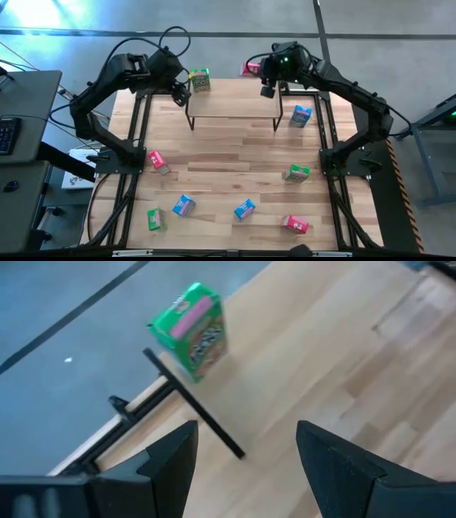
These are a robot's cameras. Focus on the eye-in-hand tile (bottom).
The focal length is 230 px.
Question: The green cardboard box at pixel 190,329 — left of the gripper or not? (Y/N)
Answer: Y

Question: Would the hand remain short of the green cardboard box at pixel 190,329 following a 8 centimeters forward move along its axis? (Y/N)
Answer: Y

